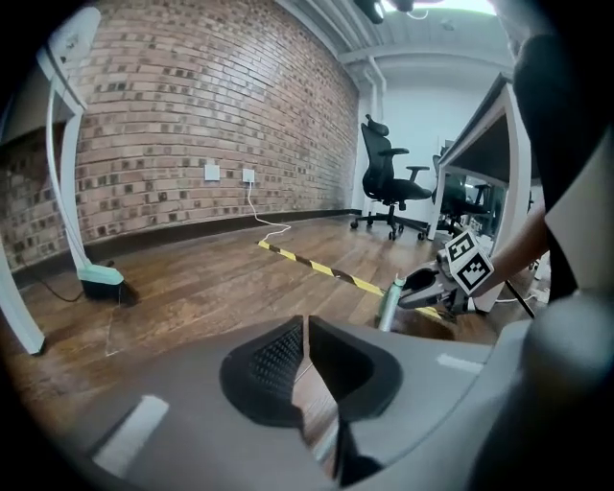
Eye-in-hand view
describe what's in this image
A fisheye view from a gripper in a room with a brick wall and wooden floor, showing a black office chair, desks, a broom-like item on the left and a second gripper with black-and-white markers holding a light green object.
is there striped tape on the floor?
Yes, yellow and black.
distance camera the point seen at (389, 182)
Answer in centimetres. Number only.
107.1
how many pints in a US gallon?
There are 8 US pints in a US gallon.
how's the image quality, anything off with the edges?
It's a bit soft, with strong fisheye distortion and dark corners.
